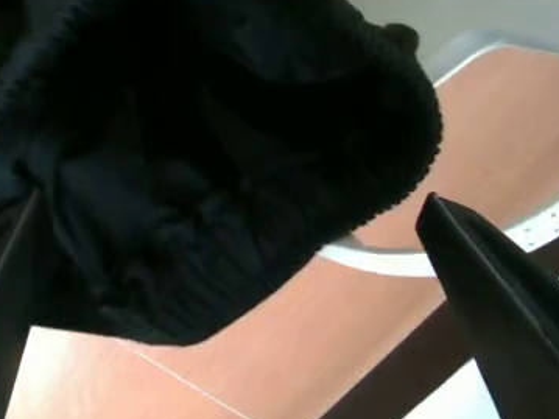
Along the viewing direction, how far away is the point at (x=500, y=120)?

58 cm

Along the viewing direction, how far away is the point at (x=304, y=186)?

17 cm

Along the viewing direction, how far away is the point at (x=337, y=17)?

15 cm

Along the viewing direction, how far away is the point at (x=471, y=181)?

60 cm

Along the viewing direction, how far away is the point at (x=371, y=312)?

64 cm

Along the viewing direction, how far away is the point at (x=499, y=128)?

59 cm

